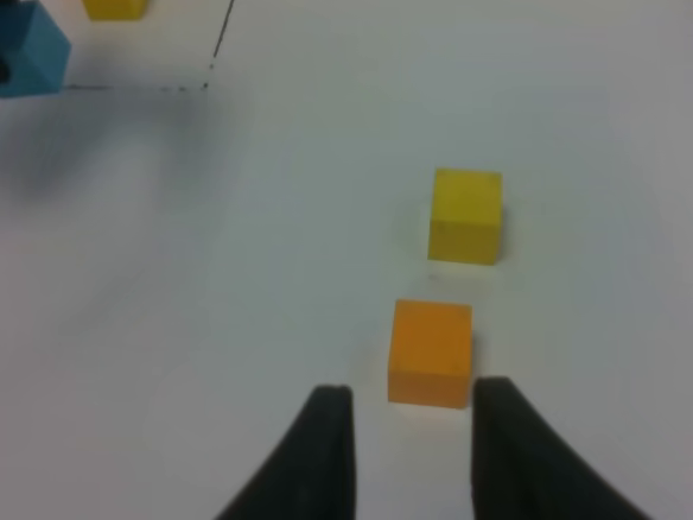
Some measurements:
Suppose the blue cube at pixel (26, 48) gets flicked horizontally so it leaves the picture as soon as possible. Does it go left or right? -> left
If the blue cube at pixel (26, 48) were shoved to the left across the picture, would it head toward the edge or the middle? -> the edge
